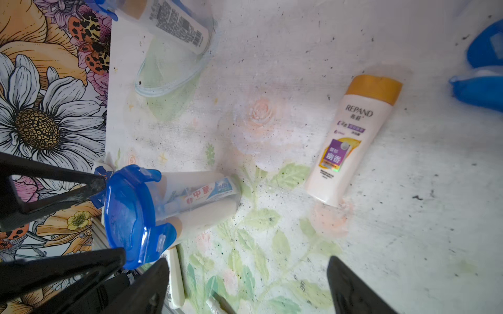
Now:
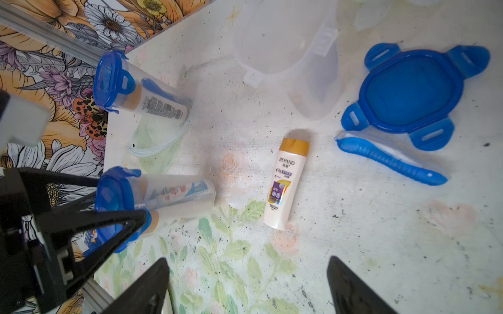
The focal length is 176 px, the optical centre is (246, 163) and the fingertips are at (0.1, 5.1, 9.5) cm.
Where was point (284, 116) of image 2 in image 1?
[359, 43]
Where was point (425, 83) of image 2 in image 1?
out of view
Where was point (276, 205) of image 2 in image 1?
[331, 171]
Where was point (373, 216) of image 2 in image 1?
[487, 206]
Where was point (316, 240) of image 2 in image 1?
[379, 224]
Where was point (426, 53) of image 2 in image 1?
out of view
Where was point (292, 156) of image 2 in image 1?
[370, 103]
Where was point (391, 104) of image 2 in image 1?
out of view
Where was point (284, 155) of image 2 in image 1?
[355, 101]
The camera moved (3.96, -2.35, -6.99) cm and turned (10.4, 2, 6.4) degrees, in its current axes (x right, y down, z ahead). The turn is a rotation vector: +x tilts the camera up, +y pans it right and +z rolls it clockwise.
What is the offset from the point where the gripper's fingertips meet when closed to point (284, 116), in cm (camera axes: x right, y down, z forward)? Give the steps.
Same point in image 1: (359, 43)
Lens distortion: small
Without the rotation = (359, 43) rotated by (-10.4, -2, -6.4) degrees = (329, 77)
Shift in x = 329 - 284 = 45 px
Pixels from centre = 329 - 246 = 83 px
Depth = (focal length * move right - pixels from centre * move ahead) / shift = (176 * 3.96 - 83 * (-6.99)) / 45 = (696.96 - (-580.17)) / 45 = 1277.13 / 45 = 28.4 cm
Right of the camera ≈ 6.1 cm
Down from the camera ≈ -7.2 cm
From the fingertips = (right, down, depth) - fingertips = (6.1, -7.2, 28.4) - (0.1, 5.1, 9.5) = (6.0, -12.3, 18.9) cm
Would the fingertips close on that exact spot? no
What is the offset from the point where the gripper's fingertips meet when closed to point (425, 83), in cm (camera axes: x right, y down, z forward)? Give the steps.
Same point in image 1: out of view, so can't triangulate
Estimated depth ≈ 19.0 cm
Right of the camera ≈ 19.3 cm
Down from the camera ≈ -8.1 cm
From the fingertips = (right, down, depth) - fingertips = (19.3, -8.1, 19.0) - (0.1, 5.1, 9.5) = (19.2, -13.2, 9.5) cm
Would the fingertips close on that exact spot? no
